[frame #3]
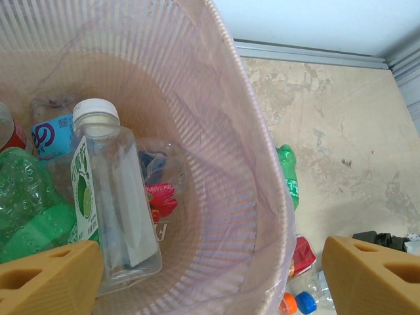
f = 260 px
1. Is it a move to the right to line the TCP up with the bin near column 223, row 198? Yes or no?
Yes.
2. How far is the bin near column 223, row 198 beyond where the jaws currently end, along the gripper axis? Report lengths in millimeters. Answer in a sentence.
Depth-wise, along the approach, the bin near column 223, row 198 lies in front of the fingers by 84 millimeters.
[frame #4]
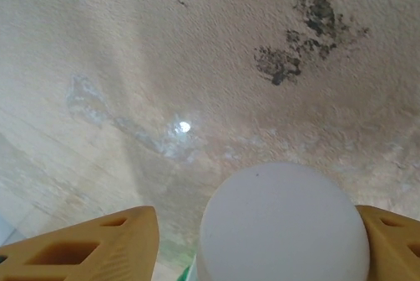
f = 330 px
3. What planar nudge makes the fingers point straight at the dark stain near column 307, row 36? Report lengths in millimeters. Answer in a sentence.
The sideways and vertical offset from the gripper's axis to the dark stain near column 307, row 36 is 12 millimeters to the right and 52 millimeters up.
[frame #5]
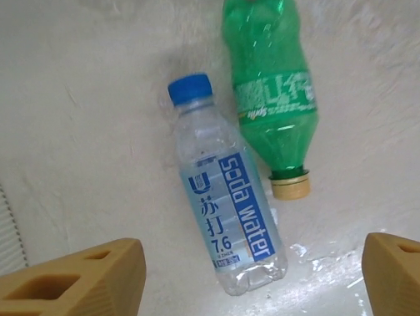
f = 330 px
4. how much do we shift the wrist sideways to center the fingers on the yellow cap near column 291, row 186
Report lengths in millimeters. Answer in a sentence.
I need to move sideways to line up with the yellow cap near column 291, row 186, and the move is 30 millimeters to the right.
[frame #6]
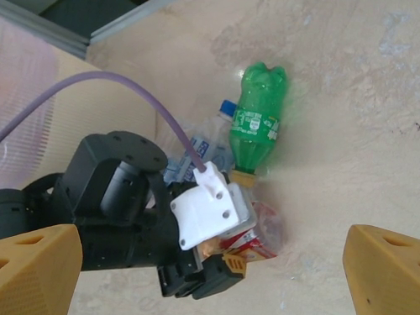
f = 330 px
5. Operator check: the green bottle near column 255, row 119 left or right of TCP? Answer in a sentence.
The lateral correction needed for the green bottle near column 255, row 119 is to the right.
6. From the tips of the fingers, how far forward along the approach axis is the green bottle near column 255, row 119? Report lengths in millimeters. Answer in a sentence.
The forward distance from the fingertips along the gripper's axis to the green bottle near column 255, row 119 is 298 millimeters.
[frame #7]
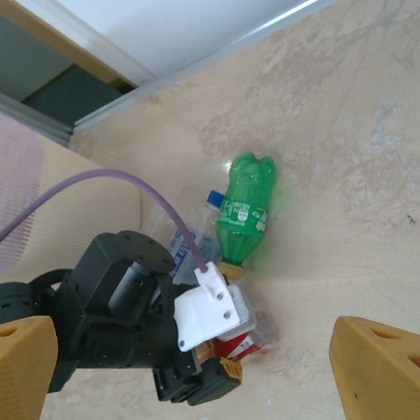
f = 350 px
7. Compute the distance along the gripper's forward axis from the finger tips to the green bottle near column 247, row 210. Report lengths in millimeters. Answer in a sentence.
Along the tool axis, the green bottle near column 247, row 210 sits beyond the tool tip by 303 millimeters.
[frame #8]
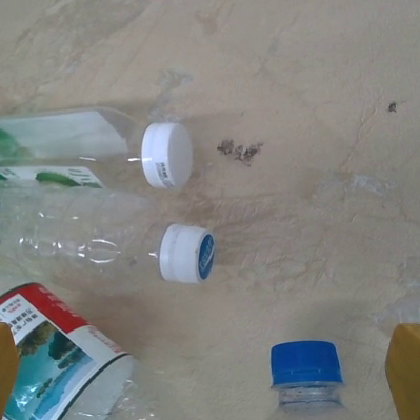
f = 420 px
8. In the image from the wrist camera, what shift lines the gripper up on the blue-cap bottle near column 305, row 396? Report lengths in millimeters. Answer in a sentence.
Pointing the fingers straight at the blue-cap bottle near column 305, row 396 calls for a shift of 44 millimeters to the right and 81 millimeters down.
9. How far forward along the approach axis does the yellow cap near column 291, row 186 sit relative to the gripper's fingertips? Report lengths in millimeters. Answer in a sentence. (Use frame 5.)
In the gripper's forward direction, the gap from the tips to the yellow cap near column 291, row 186 measures 132 millimeters.
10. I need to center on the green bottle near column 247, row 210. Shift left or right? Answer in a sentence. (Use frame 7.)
To grasp the green bottle near column 247, row 210, the jaws have to slide right.
